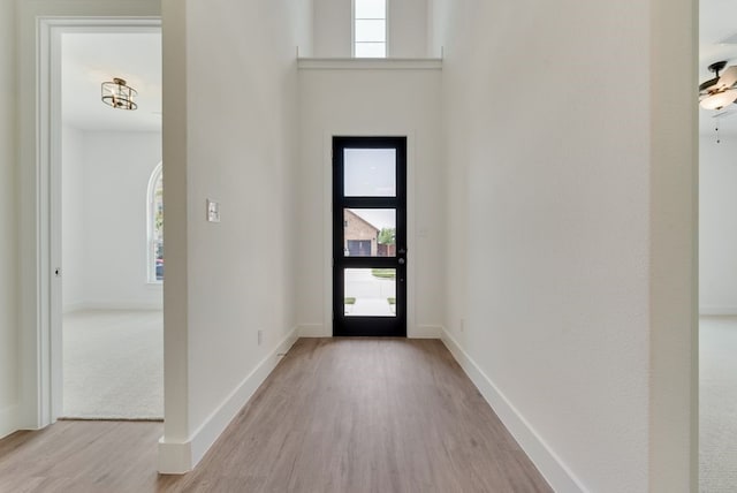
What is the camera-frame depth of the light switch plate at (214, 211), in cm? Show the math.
Opposite edges: (213, 200), (213, 222)
Actual span across the line of sight ~ 12.3 cm
Span in the image = 222 - 200 = 22 px
Focal length ~ 350 px
Distance = focal length * actual span / span in the image = 350 * 12.3 / 22 = 195.7 cm
